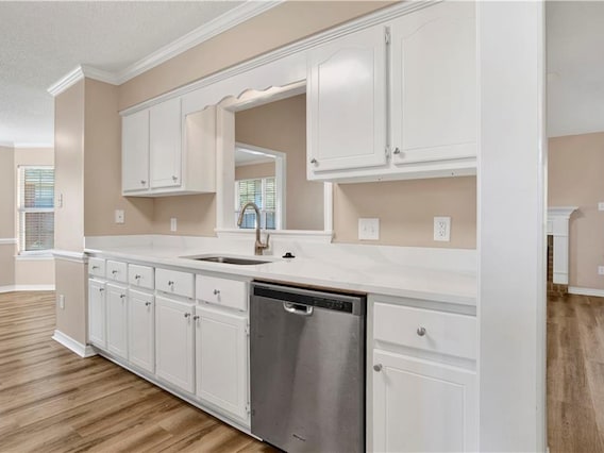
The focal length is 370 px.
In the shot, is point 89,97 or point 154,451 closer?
point 154,451

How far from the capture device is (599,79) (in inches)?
148

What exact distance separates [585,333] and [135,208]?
4738mm

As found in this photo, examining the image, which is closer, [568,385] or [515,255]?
[515,255]

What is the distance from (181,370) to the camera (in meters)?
2.24

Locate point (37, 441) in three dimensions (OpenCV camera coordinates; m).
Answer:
(-1.41, 1.15, 1.91)

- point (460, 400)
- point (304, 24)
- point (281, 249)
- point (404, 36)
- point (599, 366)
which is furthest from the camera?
point (599, 366)

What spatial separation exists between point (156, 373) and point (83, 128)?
221 cm

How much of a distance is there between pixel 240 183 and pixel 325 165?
5.63 ft

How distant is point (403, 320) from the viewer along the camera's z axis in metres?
1.38

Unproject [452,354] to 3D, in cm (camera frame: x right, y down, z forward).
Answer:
(52, 44, 129)

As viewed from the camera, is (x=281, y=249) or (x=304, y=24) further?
(x=281, y=249)

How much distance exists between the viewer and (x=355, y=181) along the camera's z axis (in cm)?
208

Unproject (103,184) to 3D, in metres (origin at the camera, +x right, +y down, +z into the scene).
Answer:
(-1.82, -0.39, 3.30)

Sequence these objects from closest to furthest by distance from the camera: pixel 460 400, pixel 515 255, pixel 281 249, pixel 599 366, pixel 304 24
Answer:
pixel 515 255, pixel 460 400, pixel 304 24, pixel 281 249, pixel 599 366

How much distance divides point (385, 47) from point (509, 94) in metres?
0.84

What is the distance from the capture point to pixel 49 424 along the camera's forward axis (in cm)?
207

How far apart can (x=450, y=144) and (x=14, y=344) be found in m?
4.08

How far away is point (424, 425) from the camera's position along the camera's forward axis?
135cm

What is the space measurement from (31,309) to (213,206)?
344 cm

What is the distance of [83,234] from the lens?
315 centimetres

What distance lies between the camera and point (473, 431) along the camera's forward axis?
125cm

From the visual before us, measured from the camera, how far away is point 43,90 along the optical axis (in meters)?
3.64
